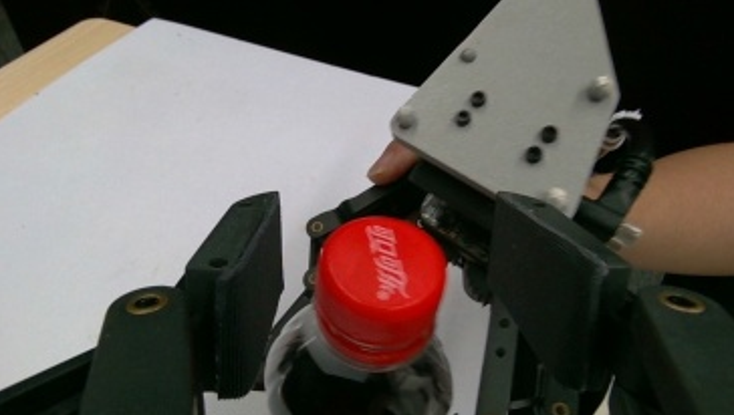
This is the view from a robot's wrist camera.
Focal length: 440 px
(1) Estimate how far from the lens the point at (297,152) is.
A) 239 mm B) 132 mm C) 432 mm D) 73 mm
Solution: C
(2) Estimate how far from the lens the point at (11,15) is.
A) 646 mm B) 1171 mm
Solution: B
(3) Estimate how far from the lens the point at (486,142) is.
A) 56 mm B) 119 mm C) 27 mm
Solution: B
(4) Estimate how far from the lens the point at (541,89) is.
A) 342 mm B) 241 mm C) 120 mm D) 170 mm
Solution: C
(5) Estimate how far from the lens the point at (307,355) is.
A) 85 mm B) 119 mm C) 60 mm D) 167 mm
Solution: B
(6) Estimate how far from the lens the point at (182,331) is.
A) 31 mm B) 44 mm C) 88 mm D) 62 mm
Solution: D
